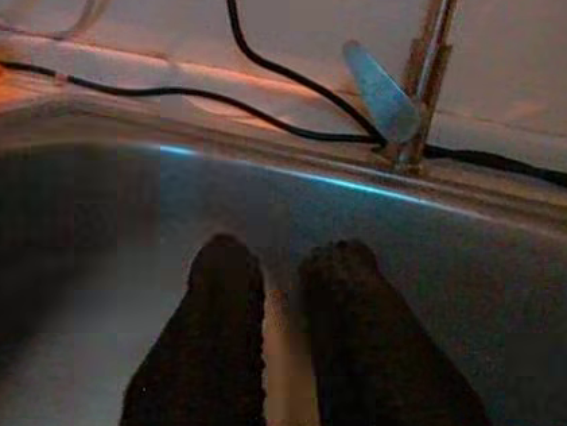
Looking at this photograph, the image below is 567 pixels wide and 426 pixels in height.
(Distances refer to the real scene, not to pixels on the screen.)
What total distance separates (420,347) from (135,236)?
35.2cm

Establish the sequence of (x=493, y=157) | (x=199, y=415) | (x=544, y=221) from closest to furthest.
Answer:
(x=199, y=415) < (x=544, y=221) < (x=493, y=157)

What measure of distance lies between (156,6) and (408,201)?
0.272 meters

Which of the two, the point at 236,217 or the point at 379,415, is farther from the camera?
the point at 236,217

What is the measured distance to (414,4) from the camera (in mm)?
404

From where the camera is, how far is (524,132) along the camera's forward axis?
439 millimetres

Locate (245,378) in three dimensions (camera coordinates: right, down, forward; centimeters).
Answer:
(-0.5, 2.0, 6.6)

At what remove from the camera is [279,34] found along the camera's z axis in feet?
1.441

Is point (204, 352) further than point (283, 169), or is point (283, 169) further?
point (283, 169)

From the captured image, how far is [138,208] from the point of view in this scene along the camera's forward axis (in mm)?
395

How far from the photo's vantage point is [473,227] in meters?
0.369

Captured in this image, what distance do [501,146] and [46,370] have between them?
0.382 meters

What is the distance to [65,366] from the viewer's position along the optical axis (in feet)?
1.256

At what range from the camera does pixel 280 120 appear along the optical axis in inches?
17.86

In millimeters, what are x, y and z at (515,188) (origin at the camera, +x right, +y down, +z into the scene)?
(171, -19, 417)

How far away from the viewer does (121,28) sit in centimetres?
47.9

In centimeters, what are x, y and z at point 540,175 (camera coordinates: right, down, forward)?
(19.6, -2.9, 43.2)

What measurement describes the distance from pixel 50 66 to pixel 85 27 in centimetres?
4.9

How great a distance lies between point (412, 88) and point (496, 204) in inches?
3.94

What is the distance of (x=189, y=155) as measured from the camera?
0.391 meters

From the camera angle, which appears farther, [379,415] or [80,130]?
[80,130]

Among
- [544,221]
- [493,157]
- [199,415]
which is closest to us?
[199,415]

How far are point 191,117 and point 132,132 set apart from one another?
2.57 inches
